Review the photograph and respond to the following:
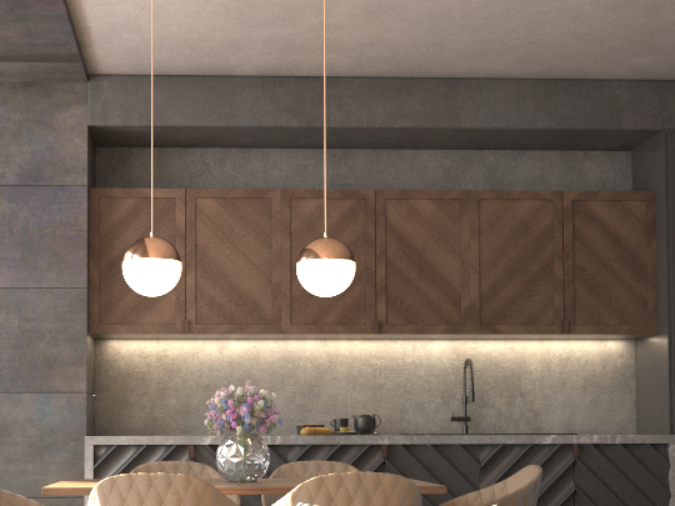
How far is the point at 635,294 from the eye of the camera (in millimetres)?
6833

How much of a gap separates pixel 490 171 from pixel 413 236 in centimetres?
82

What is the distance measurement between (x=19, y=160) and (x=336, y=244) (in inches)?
106

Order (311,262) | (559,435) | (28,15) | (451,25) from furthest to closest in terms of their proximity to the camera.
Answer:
(559,435) > (451,25) > (28,15) > (311,262)

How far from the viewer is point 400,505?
11.7 feet

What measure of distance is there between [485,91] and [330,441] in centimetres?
226

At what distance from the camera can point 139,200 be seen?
21.5 ft

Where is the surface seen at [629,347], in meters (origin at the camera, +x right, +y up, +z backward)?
(1.83, -0.61, -7.13)

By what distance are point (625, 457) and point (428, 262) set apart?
160cm

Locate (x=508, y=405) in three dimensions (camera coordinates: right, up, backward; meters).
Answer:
(1.07, -0.96, -6.98)

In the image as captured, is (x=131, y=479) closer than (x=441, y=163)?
Yes

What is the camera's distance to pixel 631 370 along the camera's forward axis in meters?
7.11

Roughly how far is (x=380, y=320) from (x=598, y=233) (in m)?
1.42

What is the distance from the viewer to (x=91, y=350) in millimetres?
6518

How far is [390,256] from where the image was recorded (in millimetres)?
6681

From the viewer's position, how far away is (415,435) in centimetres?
627

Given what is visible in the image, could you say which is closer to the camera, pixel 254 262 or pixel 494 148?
pixel 254 262

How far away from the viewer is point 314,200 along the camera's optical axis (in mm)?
6679

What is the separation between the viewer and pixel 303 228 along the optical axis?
664 cm

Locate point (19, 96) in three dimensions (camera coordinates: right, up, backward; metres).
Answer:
(-1.84, 0.90, -6.41)

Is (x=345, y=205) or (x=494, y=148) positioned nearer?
(x=345, y=205)

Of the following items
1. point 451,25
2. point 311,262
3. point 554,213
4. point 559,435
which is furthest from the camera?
point 554,213

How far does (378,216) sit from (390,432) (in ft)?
4.40
